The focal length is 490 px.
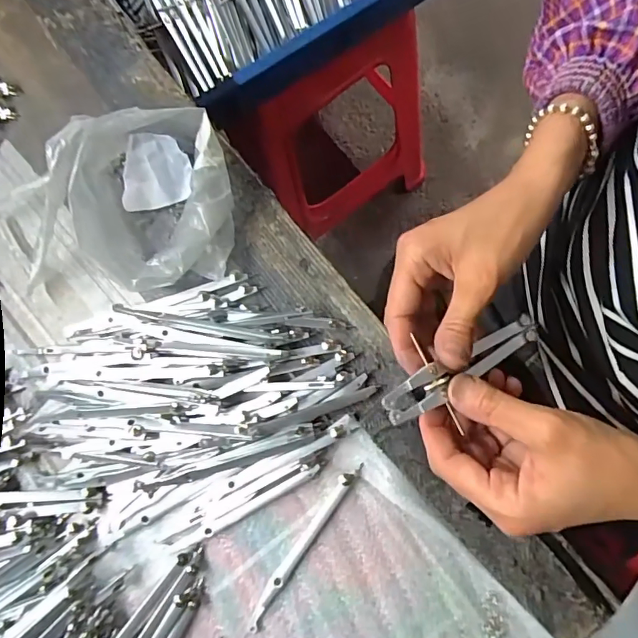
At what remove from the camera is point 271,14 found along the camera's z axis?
0.507 m

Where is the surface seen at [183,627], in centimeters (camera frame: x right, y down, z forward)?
(-8.8, 20.1, 32.5)

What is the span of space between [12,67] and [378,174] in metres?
0.593

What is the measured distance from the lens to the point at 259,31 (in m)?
0.514

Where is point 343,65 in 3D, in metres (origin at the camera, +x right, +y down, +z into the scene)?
(0.031, -0.310, 0.588)

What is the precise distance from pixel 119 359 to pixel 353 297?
0.171 m

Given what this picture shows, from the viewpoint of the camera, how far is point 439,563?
32.1cm

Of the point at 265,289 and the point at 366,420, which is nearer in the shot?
the point at 366,420

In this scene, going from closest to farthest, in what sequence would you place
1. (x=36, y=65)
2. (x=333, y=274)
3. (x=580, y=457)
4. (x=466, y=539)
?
(x=580, y=457) < (x=466, y=539) < (x=333, y=274) < (x=36, y=65)

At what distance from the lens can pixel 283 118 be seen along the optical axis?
61.6 centimetres

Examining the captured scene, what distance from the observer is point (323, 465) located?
337mm

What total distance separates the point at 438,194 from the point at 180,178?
2.447ft

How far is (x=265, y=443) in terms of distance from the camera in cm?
32.9

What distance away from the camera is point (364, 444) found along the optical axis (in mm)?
334

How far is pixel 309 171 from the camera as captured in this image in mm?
974

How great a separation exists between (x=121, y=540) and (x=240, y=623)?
9.8 centimetres

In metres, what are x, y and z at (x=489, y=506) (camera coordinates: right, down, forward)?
(0.086, 0.094, 0.246)

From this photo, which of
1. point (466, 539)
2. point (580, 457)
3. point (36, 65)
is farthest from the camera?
point (36, 65)

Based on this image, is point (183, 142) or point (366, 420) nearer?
point (366, 420)

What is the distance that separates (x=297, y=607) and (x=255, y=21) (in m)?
0.536

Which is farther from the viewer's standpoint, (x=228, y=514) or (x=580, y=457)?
(x=228, y=514)

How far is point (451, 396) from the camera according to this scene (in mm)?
264

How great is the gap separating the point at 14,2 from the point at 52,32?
49mm
